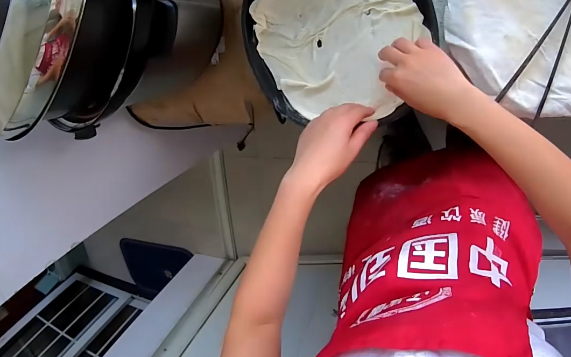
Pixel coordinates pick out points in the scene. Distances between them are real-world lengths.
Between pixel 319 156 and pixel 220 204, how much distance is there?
129.2cm

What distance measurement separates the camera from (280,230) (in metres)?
0.38

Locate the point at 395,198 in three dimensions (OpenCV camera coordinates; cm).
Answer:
(20.8, 3.9, 60.8)

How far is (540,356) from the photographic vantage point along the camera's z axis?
15.8cm

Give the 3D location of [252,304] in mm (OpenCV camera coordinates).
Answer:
(-41, 147, 368)

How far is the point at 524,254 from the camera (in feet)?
1.27

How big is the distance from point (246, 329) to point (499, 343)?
0.906 ft

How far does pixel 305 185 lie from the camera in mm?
383

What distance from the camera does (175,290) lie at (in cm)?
143.5

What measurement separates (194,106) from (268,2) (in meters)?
0.26

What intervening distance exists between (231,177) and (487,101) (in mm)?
1346

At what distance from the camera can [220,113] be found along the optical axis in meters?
0.63

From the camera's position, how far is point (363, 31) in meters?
0.44

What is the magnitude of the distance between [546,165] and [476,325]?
182 millimetres

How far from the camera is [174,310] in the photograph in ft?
4.26

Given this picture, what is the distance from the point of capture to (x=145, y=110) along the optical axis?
2.156ft

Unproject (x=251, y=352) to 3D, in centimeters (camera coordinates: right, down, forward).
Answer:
(-4.3, 20.2, 34.7)

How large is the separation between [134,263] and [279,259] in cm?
203.0
